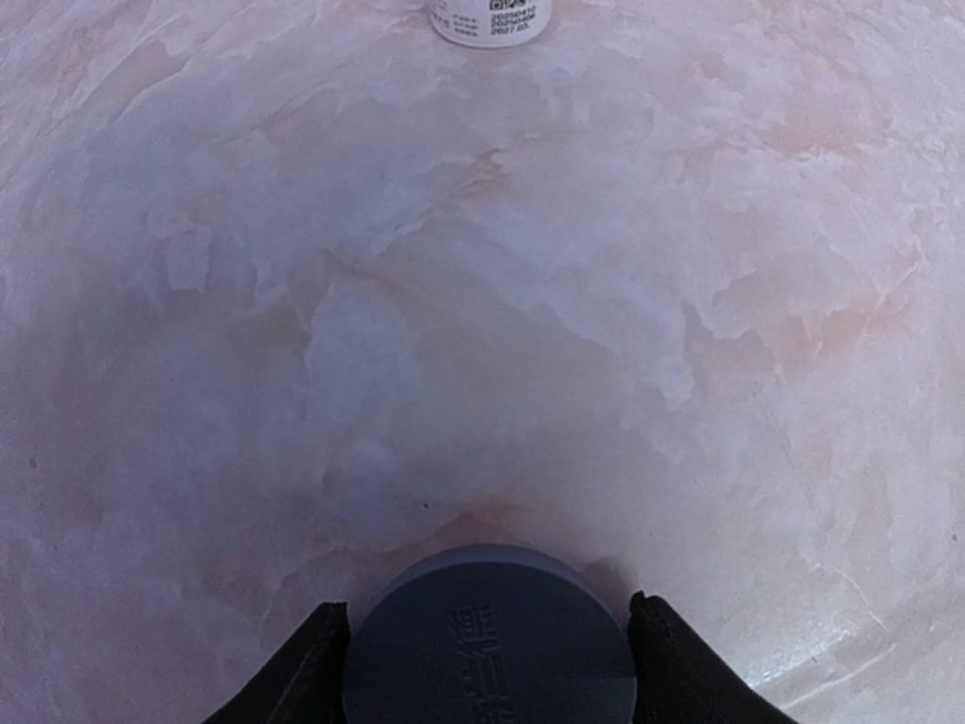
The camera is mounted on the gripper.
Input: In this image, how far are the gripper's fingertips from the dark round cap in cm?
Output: 1.7
